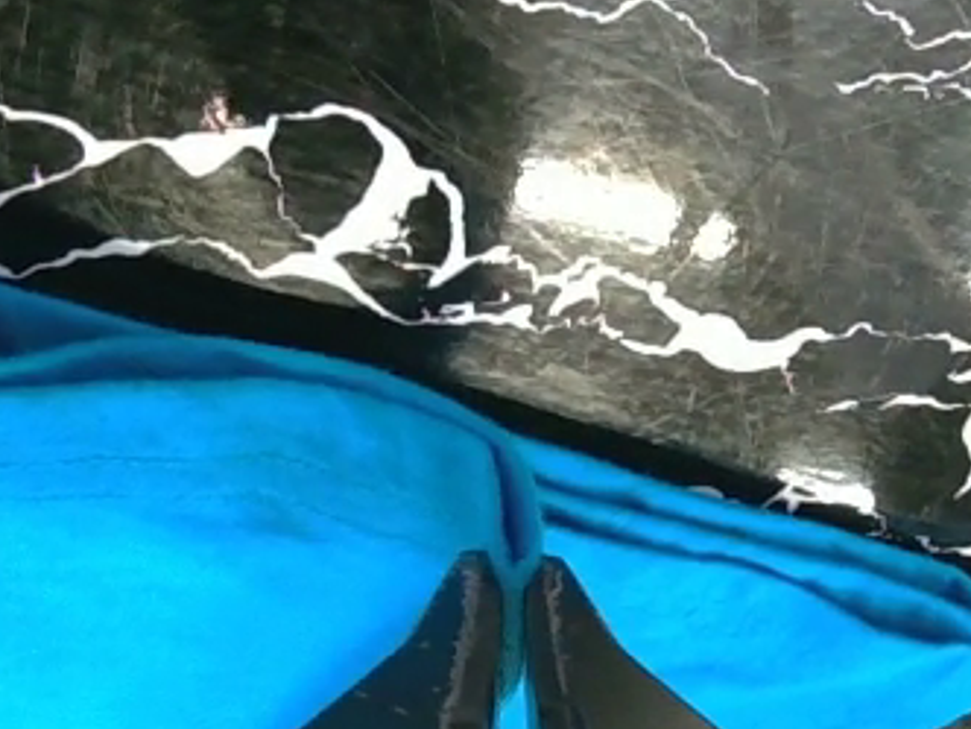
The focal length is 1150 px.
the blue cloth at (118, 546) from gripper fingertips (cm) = 5.7
